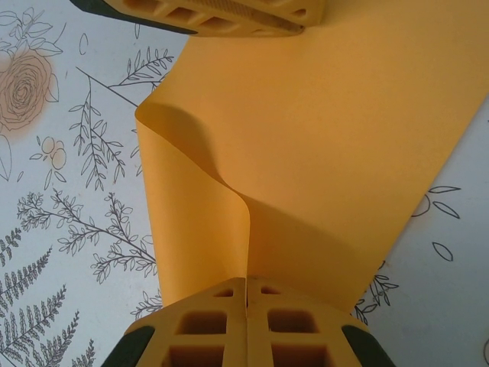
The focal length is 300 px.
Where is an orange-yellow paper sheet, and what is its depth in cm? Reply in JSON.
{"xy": [328, 126], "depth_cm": 9.1}
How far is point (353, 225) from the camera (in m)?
0.086
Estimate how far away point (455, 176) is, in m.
0.081
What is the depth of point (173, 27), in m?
0.093
